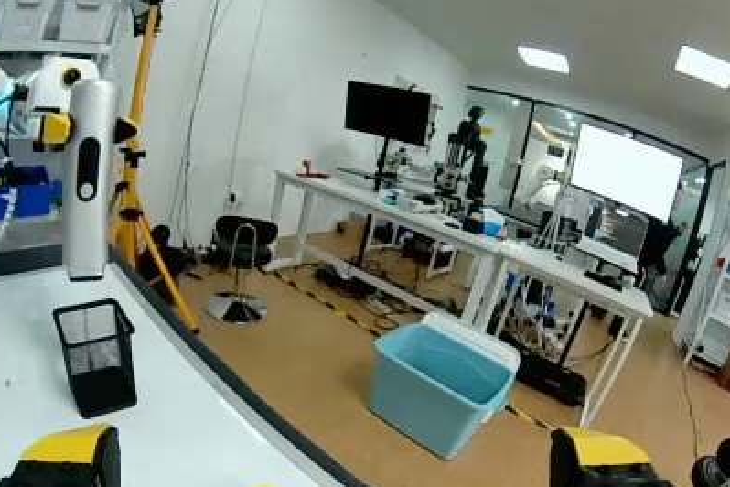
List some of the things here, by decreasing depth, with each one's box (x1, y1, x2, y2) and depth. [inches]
black monitor: [344, 81, 430, 146]; 92.5 in
yellow tripod: [112, 0, 199, 331]; 74.0 in
white projection screen: [571, 124, 682, 222]; 59.3 in
light blue plastic bin: [370, 324, 514, 460]; 52.6 in
white desk: [485, 242, 653, 427]; 51.0 in
black mesh pen holder: [53, 298, 137, 417]; 14.5 in

